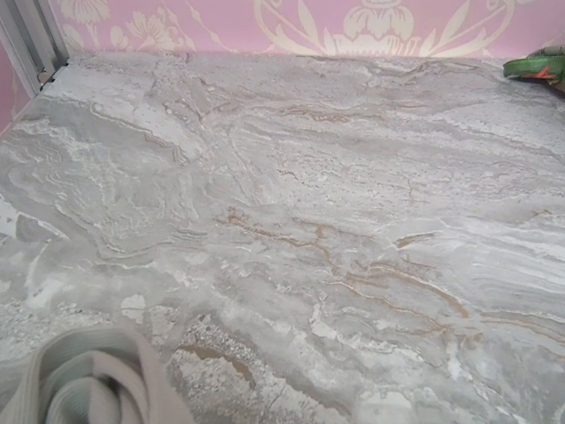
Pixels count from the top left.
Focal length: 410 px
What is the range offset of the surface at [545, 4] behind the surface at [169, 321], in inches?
~7.1 inches
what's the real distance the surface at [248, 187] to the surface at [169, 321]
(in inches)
~3.8 inches
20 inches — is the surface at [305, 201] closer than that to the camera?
yes
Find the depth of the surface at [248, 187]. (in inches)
~10.2 inches
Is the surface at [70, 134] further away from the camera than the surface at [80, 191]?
yes
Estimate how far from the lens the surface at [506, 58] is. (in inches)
~15.4 inches
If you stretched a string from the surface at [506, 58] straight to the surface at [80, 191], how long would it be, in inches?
~14.8 inches
